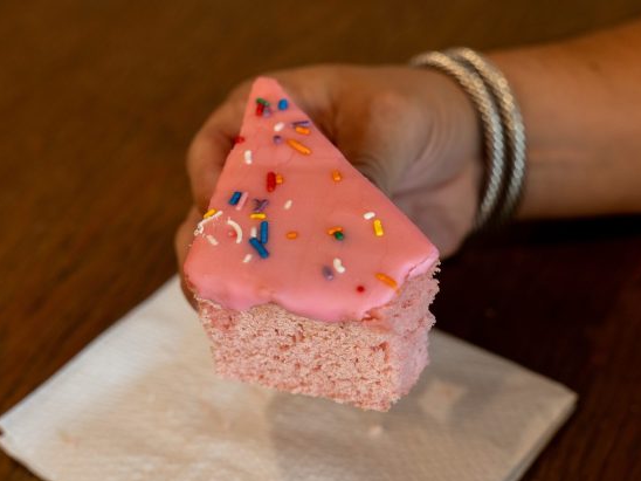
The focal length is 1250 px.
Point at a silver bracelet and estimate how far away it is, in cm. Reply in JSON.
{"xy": [493, 124], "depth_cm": 45.1}
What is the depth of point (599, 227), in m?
0.485
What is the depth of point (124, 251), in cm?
48.1
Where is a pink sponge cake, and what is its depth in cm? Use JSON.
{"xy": [309, 267], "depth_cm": 33.0}
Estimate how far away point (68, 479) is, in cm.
40.5
